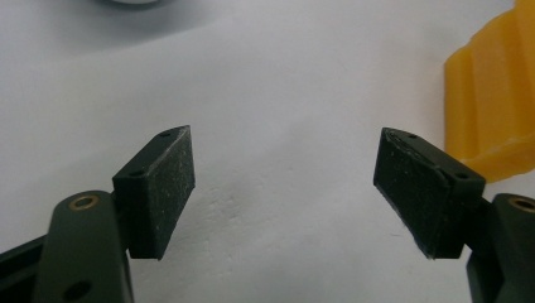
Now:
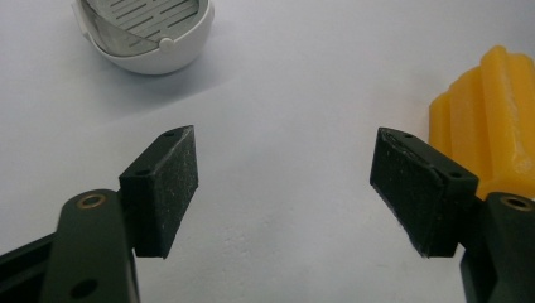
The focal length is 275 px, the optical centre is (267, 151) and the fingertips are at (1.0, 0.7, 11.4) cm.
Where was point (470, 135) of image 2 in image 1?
[504, 85]
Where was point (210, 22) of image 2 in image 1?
out of view
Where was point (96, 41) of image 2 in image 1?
out of view
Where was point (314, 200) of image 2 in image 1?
[318, 159]
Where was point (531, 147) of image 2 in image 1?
out of view
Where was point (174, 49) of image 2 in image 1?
out of view
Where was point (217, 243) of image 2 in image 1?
[199, 206]
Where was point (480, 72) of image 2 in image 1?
[514, 15]
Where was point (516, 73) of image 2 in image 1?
out of view
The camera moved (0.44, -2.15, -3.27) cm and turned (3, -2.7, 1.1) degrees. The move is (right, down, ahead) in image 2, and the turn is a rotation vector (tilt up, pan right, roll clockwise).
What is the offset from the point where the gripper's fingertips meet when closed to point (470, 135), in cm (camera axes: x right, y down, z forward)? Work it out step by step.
Same point in image 1: (504, 85)
Lens distortion: small
Without the rotation = (504, 85) rotated by (-3, 2.7, -1.1) degrees = (523, 93)
Parallax in x = 523 - 470 = 53 px
Pixels from centre = 523 - 267 = 256 px
Depth = (focal length · move right - pixels from centre · move ahead) / parallax = (275 · 0.44 - 256 · (-3.27)) / 53 = (121 - (-837.12)) / 53 = 958.12 / 53 = 18.1 cm
Right of the camera = (x - centre x) · depth / focal length = (470 - 267) · 18.1 / 275 = 13.4 cm
Down from the camera = (y - centre y) · depth / focal length = (135 - 151) · 18.1 / 275 = -1.1 cm
Offset = (right, down, depth) - fingertips = (13.4, -1.1, 18.1) - (1.0, 0.7, 11.4) = (12.4, -1.8, 6.7) cm
Between the fingers? no
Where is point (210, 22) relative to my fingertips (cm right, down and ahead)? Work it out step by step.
Same point in image 1: out of view, so can't triangulate
Depth ≈ 19.9 cm
Right of the camera ≈ -4.2 cm
Down from the camera ≈ -9.5 cm
Offset = (right, down, depth) - fingertips = (-4.2, -9.5, 19.9) - (1.0, 0.7, 11.4) = (-5.2, -10.2, 8.5) cm
Between the fingers? no
